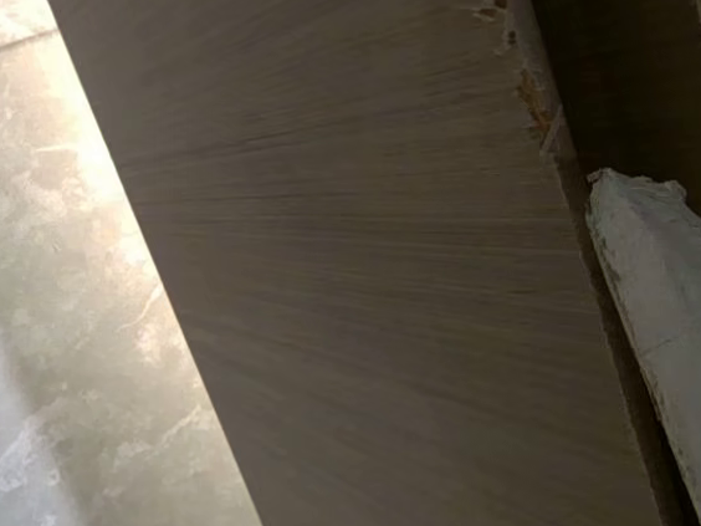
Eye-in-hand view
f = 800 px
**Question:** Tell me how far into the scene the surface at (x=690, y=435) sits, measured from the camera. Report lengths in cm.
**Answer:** about 9.9 centimeters

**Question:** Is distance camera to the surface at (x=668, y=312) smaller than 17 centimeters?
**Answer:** yes

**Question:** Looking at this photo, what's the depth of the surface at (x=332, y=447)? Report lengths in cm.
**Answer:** about 30.8 centimeters

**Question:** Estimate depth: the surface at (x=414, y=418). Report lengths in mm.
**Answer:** about 250 millimeters

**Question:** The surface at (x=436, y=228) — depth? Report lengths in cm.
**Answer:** about 20.0 centimeters

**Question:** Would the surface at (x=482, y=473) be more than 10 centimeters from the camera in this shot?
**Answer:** yes

